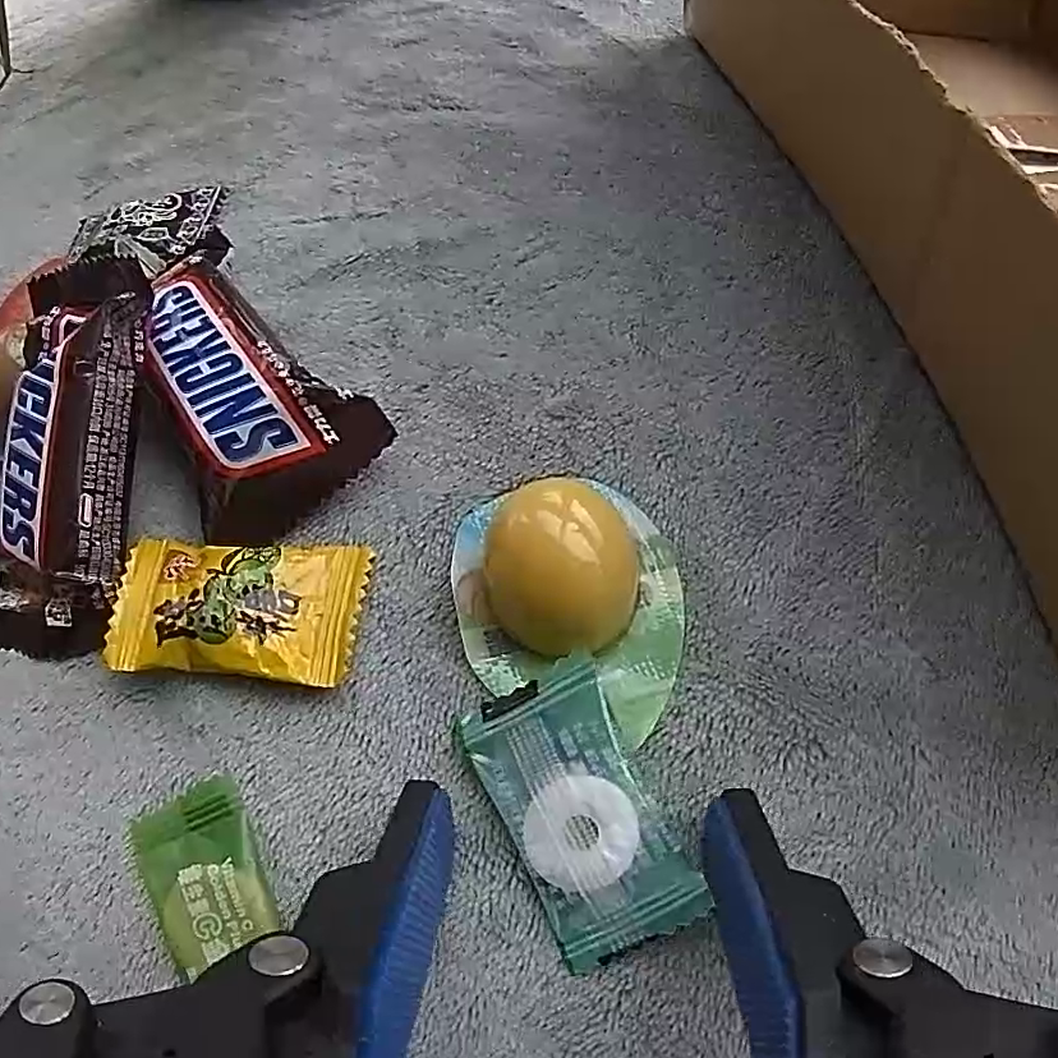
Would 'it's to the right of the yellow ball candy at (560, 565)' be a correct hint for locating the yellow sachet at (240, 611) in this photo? no
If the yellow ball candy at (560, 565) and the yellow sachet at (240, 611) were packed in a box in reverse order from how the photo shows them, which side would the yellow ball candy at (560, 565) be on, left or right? left
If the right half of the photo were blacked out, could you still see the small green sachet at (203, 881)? yes
